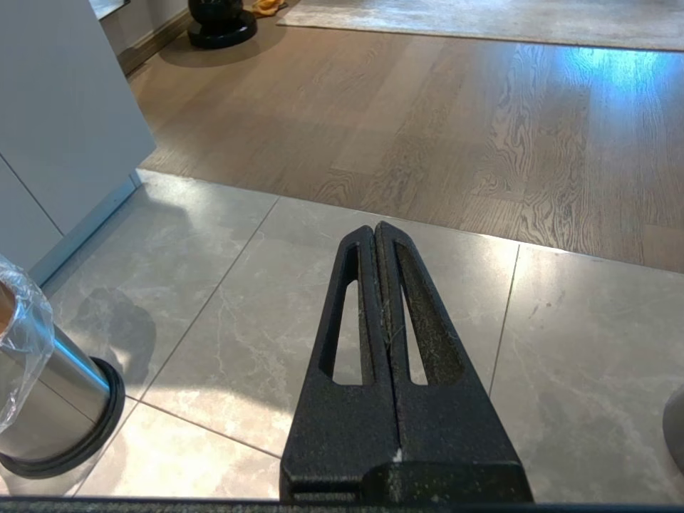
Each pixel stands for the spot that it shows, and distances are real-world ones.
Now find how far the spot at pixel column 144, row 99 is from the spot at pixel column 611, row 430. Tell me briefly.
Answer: Just about 1.612 meters.
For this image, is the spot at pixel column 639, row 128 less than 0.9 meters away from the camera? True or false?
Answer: false
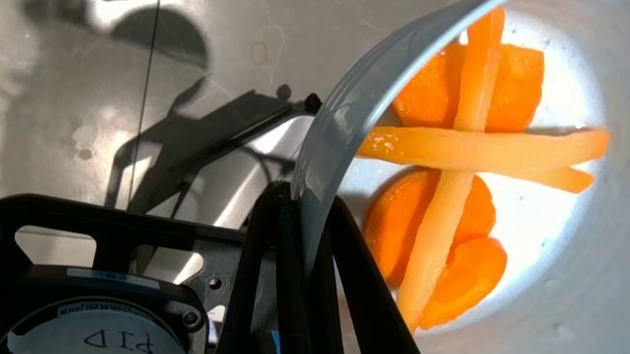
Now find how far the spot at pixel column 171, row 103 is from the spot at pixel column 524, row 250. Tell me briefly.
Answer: Just about 0.721 meters.
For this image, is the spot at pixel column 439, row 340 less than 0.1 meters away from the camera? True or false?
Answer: false
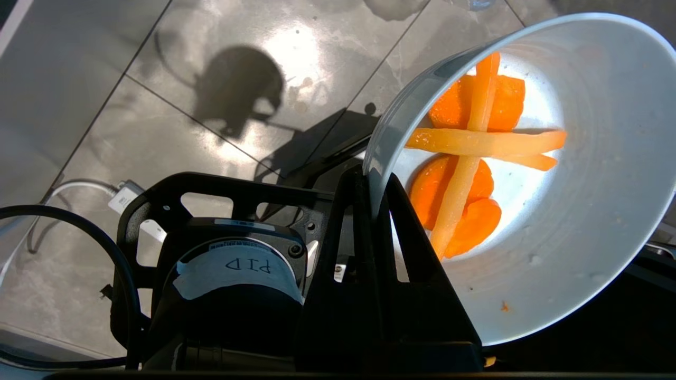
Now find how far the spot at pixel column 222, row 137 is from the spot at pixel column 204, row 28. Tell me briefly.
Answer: Just about 0.199 meters.
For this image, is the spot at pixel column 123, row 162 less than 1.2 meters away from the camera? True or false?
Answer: true
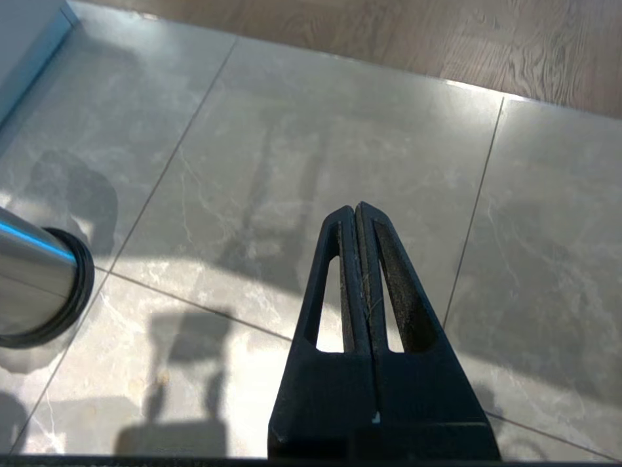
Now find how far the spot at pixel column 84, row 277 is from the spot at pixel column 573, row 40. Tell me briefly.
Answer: Just about 1.067 meters.
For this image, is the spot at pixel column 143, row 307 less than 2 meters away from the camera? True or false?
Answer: true
